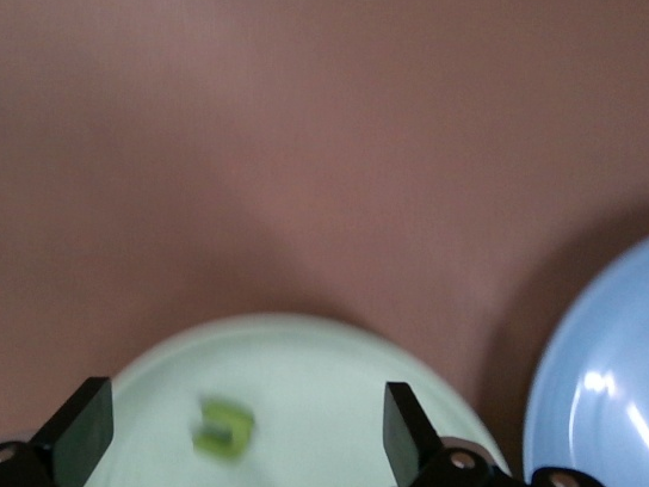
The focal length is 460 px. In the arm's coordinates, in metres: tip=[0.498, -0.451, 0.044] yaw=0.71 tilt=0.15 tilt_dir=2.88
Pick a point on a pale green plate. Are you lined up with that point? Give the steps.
Pale green plate: at (309, 355)
Spot straight below the gripper: (263, 371)
Error right in the image ≈ 0.021 m
Error up in the image ≈ 0.007 m
Image right, in the arm's axes = (cos(yaw), sin(yaw)) = (cos(0.71), sin(0.71)) = (0.758, 0.652)
Image up, in the arm's axes = (-sin(yaw), cos(yaw)) = (-0.652, 0.758)
Move = error right × image right + error up × image up = 0.021 × (0.758, 0.652) + 0.007 × (-0.652, 0.758) = (0.011, 0.019) m
Target = tip + move = (0.498, -0.451) + (0.011, 0.019) = (0.509, -0.432) m
Distance to move = √(0.011² + 0.019²) = 0.022 m
Lined up (within 0.02 m)? 0.022 ≥ 0.02, so no
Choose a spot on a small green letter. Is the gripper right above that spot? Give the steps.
Small green letter: at (224, 430)
Spot straight below the gripper: (263, 371)
Error right in the image ≈ -0.018 m
Error up in the image ≈ -0.027 m
Image right, in the arm's axes = (cos(yaw), sin(yaw)) = (cos(0.71), sin(0.71)) = (0.758, 0.652)
Image up, in the arm's axes = (-sin(yaw), cos(yaw)) = (-0.652, 0.758)
Move = error right × image right + error up × image up = -0.018 × (0.758, 0.652) + (-0.027) × (-0.652, 0.758) = (0.004, -0.032) m
Target = tip + move = (0.498, -0.451) + (0.004, -0.032) = (0.502, -0.483) m
Distance to move = √(0.004² + (-0.032)²) = 0.032 m
Lined up (within 0.02 m)? 0.032 ≥ 0.02, so no
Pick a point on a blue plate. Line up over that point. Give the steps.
Blue plate: at (609, 380)
Spot straight below the gripper: (263, 371)
Error right in the image ≈ 0.147 m
Error up in the image ≈ -0.004 m
Image right, in the arm's axes = (cos(yaw), sin(yaw)) = (cos(0.71), sin(0.71)) = (0.758, 0.652)
Image up, in the arm's axes = (-sin(yaw), cos(yaw)) = (-0.652, 0.758)
Move = error right × image right + error up × image up = 0.147 × (0.758, 0.652) + (-0.004) × (-0.652, 0.758) = (0.114, 0.093) m
Target = tip + move = (0.498, -0.451) + (0.114, 0.093) = (0.612, -0.358) m
Distance to move = √(0.114² + 0.093²) = 0.147 m
Lined up to begin with (within 0.02 m)? 0.147 ≥ 0.02, so no
